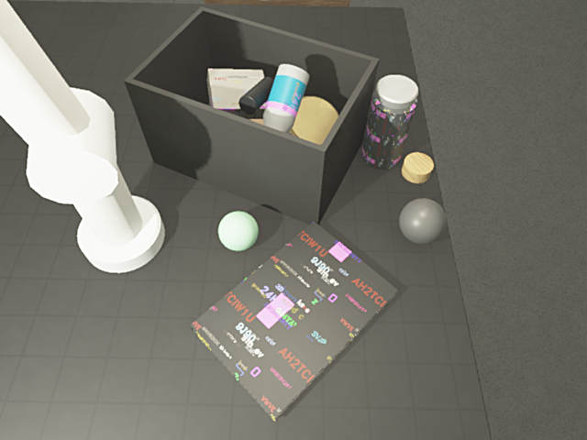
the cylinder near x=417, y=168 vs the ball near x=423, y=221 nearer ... ball
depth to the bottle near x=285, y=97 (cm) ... 63.1
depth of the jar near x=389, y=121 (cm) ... 67.4
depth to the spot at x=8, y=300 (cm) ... 63.3
